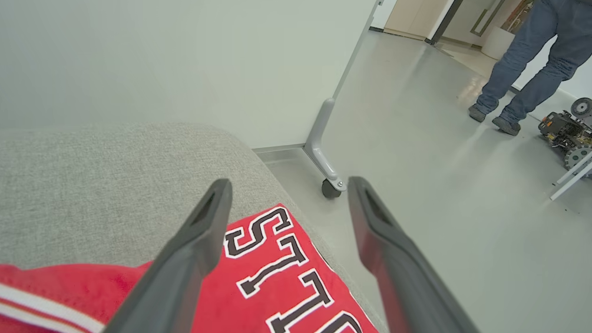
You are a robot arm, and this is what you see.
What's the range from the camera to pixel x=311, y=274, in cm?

Pixel x=311, y=274 appears at a camera distance of 22.2 centimeters.

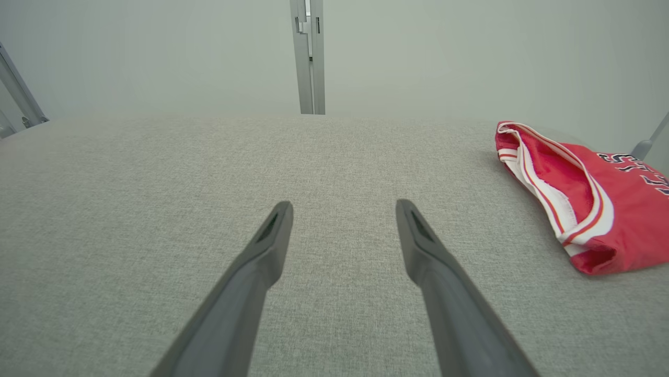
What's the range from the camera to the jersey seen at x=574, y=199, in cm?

The jersey seen at x=574, y=199 appears at a camera distance of 23.1 centimeters.

